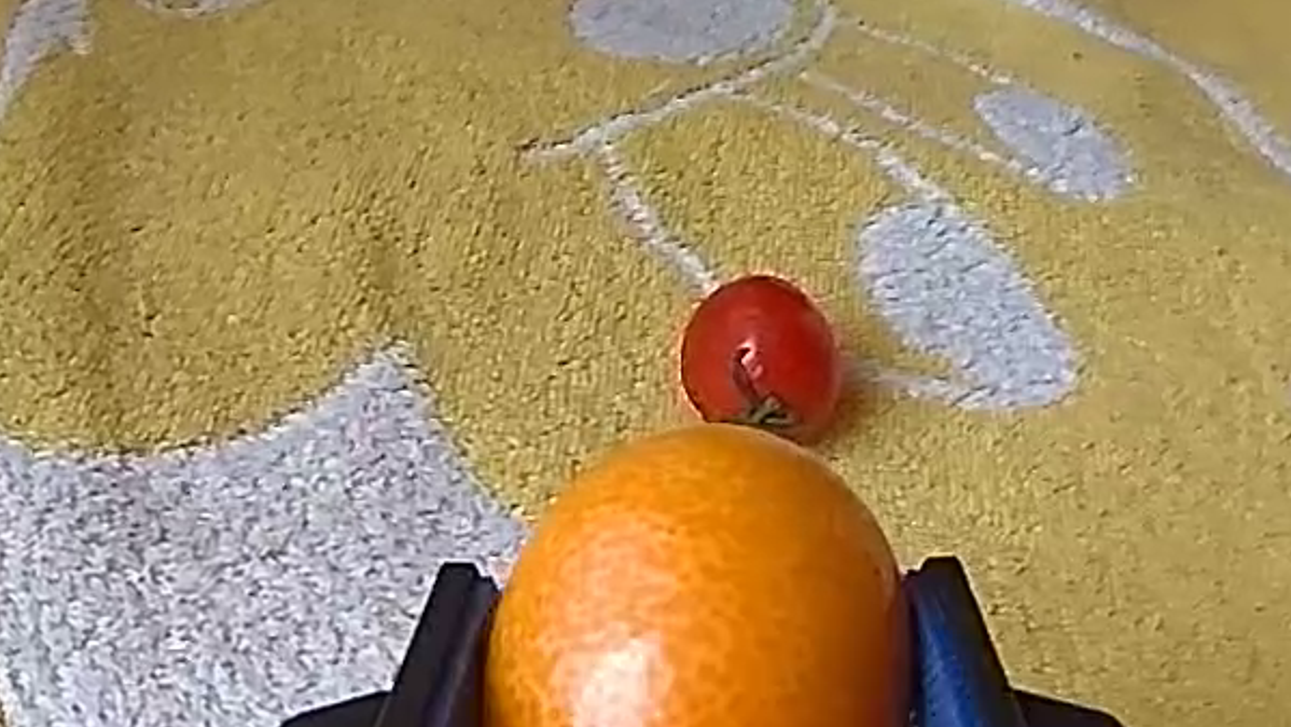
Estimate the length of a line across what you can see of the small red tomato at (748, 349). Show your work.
Real size: about 2.9 cm
Opposite edges: (681, 336), (844, 369)
Apparent size = sqrt((844 - 681)^2 + (369 - 336)^2) = 166 px
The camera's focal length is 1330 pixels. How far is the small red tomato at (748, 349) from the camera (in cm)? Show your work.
Distance from the camera = focal length * real size / apparent size = 1330 * 2.9 / 166 = 23.2 cm
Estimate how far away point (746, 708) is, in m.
0.098
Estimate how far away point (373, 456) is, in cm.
21.9
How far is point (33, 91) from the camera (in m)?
0.262
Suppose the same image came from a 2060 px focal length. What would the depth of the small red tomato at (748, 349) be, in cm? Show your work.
Distance from the camera = focal length * real size / apparent size = 2060 * 2.9 / 166 = 36.0 cm
